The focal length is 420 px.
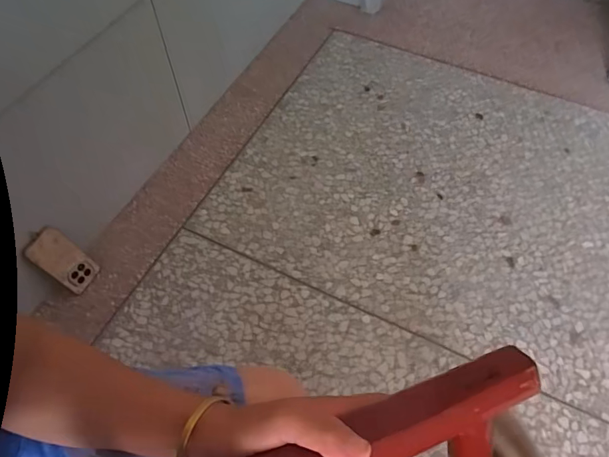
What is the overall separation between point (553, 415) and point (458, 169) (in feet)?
2.086

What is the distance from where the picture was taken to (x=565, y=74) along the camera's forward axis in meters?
1.416

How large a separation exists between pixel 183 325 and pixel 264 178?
1.505ft

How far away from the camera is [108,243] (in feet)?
3.557

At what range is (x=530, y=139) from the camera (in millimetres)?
1252

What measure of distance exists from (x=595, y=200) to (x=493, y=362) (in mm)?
1044

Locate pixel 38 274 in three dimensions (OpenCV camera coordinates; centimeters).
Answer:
(-55.9, 9.6, 88.9)

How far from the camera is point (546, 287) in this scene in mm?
1009

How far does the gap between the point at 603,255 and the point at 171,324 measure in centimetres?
105.2

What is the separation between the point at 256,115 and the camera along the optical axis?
52.18 inches

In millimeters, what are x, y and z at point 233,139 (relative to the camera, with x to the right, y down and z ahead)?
(-212, -266, 1272)

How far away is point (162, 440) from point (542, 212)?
109.7 cm

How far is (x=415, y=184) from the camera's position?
1.146m

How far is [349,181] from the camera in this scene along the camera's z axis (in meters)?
1.165

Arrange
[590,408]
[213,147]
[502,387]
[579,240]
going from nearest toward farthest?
[502,387]
[590,408]
[579,240]
[213,147]

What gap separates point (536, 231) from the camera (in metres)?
1.075

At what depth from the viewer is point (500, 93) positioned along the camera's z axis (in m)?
1.367

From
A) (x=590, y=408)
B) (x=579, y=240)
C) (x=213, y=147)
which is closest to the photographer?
(x=590, y=408)

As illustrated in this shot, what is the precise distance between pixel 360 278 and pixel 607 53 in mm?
1187

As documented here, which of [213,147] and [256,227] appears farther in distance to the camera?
[213,147]

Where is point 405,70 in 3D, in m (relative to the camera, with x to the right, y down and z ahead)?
(0.341, -0.534, 1.427)

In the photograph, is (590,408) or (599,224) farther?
(599,224)
